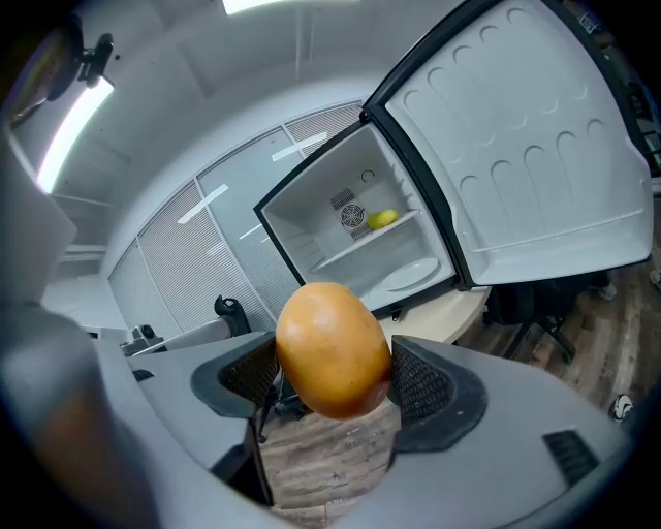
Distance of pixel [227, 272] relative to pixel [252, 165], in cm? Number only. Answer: 110
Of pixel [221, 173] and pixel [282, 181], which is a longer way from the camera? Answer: pixel [221, 173]
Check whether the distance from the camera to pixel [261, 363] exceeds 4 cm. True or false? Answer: True
